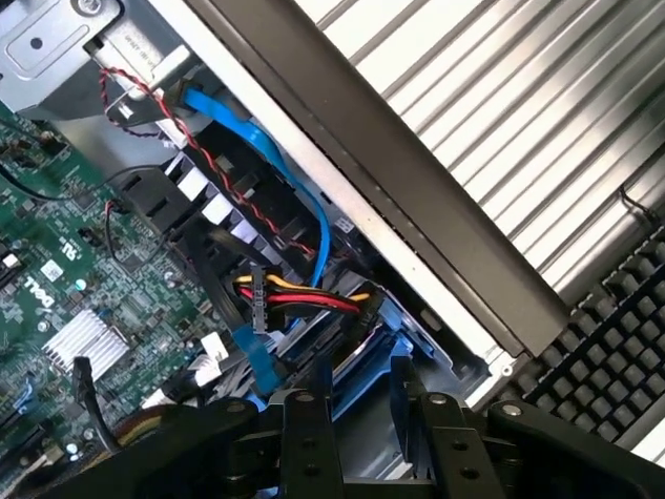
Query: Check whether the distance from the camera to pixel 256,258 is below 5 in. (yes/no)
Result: No.
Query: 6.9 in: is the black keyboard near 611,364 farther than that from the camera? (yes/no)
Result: Yes.
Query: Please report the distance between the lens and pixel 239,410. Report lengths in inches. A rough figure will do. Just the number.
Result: 4
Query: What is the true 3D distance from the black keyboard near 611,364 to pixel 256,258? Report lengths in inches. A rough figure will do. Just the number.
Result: 12
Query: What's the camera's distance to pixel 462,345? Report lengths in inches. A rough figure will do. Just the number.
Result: 7
